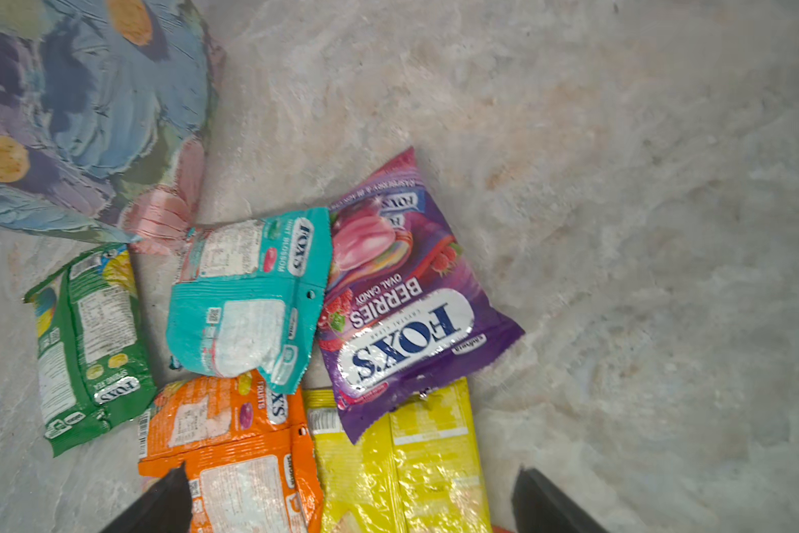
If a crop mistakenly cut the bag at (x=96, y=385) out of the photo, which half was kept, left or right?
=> Right
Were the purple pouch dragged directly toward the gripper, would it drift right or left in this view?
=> Left
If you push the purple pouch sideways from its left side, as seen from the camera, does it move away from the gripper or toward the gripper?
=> Away from the gripper
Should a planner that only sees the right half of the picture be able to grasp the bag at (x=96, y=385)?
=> No
